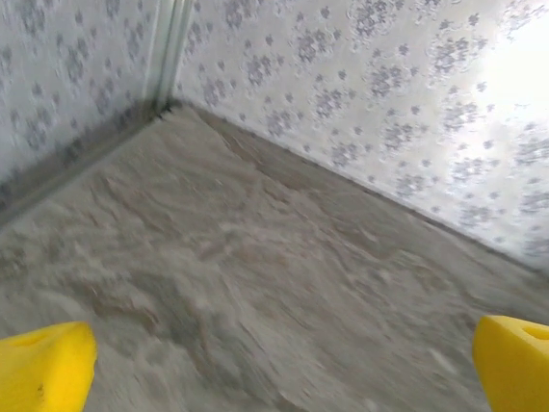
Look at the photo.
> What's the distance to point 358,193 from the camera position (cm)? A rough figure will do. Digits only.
60
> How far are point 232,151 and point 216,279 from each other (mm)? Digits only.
237
